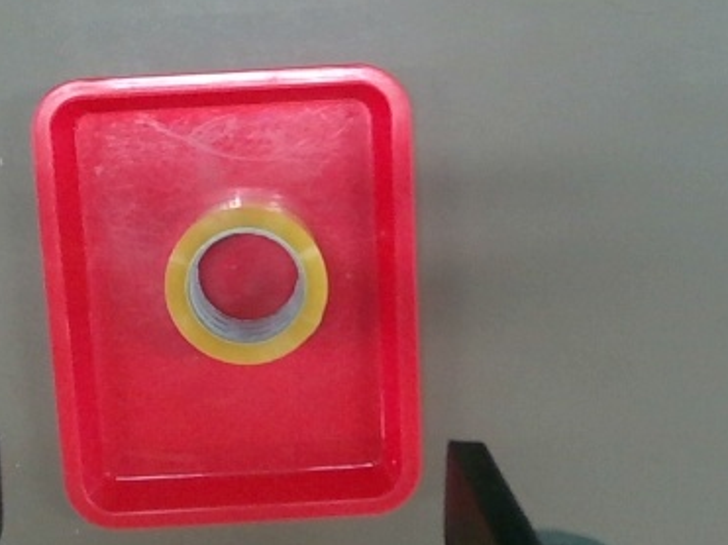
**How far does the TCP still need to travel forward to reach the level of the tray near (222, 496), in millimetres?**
384

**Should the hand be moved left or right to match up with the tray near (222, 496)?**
left

